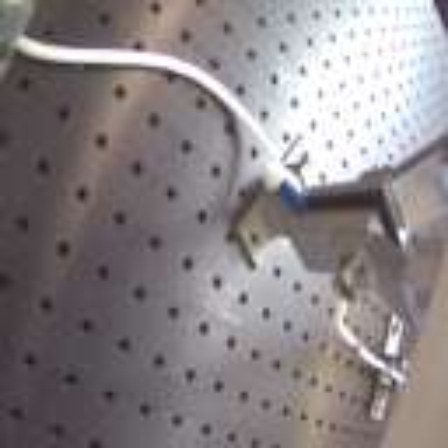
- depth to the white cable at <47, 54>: 166 mm
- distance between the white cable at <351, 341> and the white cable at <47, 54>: 301 mm
